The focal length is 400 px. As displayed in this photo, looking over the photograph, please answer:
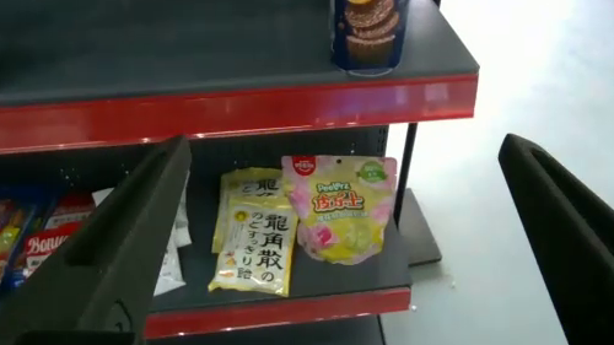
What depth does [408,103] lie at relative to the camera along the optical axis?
1.227ft

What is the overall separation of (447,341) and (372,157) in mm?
790

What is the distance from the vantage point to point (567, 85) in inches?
77.46

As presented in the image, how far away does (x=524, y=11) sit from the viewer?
7.990 ft

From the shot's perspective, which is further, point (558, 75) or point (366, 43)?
point (558, 75)

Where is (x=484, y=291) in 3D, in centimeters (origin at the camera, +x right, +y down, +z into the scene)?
(54.7, 36.5, 124.8)

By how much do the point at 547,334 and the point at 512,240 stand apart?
31.6 cm

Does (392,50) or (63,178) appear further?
(63,178)

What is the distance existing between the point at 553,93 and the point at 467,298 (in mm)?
1239

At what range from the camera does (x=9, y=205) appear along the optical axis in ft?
2.597

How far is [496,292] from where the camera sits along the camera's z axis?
4.085 ft

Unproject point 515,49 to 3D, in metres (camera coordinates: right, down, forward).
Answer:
(1.128, -0.664, 2.163)

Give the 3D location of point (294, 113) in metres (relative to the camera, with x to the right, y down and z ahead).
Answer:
(-0.011, -0.053, 0.368)

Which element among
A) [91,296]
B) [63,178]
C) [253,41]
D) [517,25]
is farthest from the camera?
[517,25]

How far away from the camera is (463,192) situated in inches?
59.78

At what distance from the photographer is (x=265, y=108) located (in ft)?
1.190

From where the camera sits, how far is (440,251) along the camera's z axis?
1.345 m

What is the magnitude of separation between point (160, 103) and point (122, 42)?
0.128 meters

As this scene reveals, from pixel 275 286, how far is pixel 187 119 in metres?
0.401

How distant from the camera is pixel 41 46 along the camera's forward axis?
0.431m

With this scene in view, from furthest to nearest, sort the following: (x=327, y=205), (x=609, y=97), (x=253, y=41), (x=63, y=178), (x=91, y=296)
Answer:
(x=609, y=97), (x=63, y=178), (x=327, y=205), (x=253, y=41), (x=91, y=296)

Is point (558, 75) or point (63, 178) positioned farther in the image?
point (558, 75)

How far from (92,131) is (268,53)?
0.176 metres
